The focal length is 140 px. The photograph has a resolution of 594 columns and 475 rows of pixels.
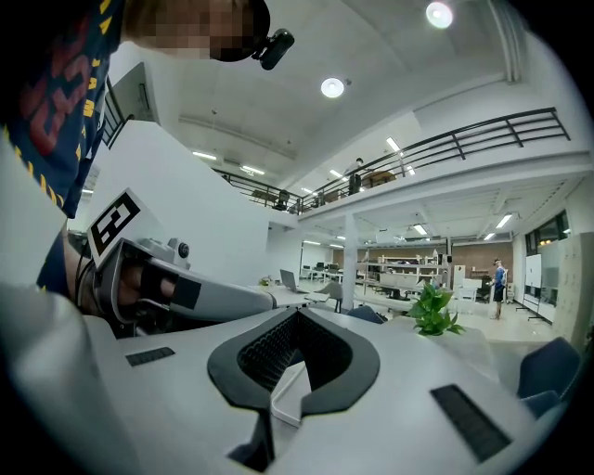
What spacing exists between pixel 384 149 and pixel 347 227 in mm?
4041

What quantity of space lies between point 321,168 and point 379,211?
13.783ft

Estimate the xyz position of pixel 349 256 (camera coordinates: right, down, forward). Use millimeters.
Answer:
(1243, 422, 3223)

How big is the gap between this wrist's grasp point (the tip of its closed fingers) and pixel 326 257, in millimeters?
8306

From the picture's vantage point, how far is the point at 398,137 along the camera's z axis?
369.7cm

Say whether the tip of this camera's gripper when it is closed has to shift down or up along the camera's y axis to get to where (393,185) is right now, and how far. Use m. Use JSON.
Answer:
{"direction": "up", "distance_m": 1.133}

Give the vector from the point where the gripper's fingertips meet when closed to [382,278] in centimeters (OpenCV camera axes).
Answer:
(173.0, 75.3, 241.5)

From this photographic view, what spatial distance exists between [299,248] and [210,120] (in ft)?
21.983

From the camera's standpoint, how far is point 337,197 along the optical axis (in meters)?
4.210

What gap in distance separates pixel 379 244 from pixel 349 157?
4404mm

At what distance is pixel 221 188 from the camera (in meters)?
2.593

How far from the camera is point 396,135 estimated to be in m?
3.644

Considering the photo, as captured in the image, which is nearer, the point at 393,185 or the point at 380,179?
the point at 393,185

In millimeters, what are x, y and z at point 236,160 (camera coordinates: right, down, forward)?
(-3155, -4023, 6339)

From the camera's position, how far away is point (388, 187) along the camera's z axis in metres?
2.471

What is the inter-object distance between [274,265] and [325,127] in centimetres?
595.3

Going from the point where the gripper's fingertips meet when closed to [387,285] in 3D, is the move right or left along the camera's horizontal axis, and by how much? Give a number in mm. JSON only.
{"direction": "right", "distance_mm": 1781}

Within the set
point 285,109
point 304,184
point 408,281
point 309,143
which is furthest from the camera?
point 304,184

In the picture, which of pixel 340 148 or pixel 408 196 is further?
pixel 340 148

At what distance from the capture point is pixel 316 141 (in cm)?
489.6

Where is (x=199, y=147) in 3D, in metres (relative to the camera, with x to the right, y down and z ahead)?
(-4.650, -4.308, 5.123)

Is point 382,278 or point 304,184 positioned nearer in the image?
point 382,278

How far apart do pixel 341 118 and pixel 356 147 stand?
1322mm

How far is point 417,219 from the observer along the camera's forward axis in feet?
11.414

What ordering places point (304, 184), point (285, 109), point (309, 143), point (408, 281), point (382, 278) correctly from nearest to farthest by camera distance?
point (408, 281), point (382, 278), point (285, 109), point (309, 143), point (304, 184)

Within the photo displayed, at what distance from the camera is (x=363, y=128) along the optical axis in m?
3.208

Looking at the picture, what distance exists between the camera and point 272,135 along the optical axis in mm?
5063
